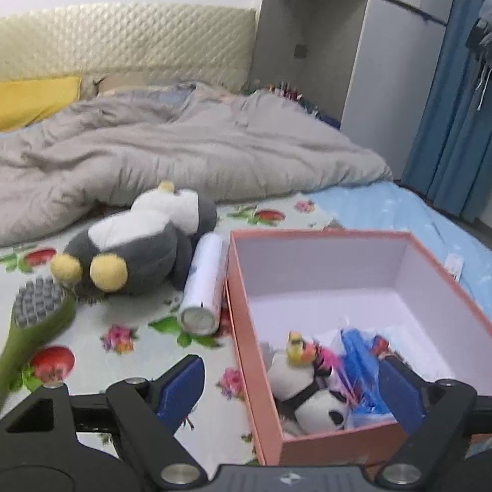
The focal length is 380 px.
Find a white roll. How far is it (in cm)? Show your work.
Pixel: (203, 290)
Edges: (186, 281), (223, 287)
Span in the image = sqrt((223 - 186)^2 + (287 - 281)^2) = 37 px
Physical span ≈ 5.5 cm
Depth = focal length * physical span / span in the image = 380 * 5.5 / 37 = 56.5 cm
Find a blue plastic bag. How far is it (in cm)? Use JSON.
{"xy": [358, 361], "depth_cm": 41.8}
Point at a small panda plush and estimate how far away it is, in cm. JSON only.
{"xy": [319, 405], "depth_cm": 38.0}
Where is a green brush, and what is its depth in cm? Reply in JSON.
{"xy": [27, 332], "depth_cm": 41.3}
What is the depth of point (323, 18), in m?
1.88
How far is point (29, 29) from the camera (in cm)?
117.4
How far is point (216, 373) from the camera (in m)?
0.47
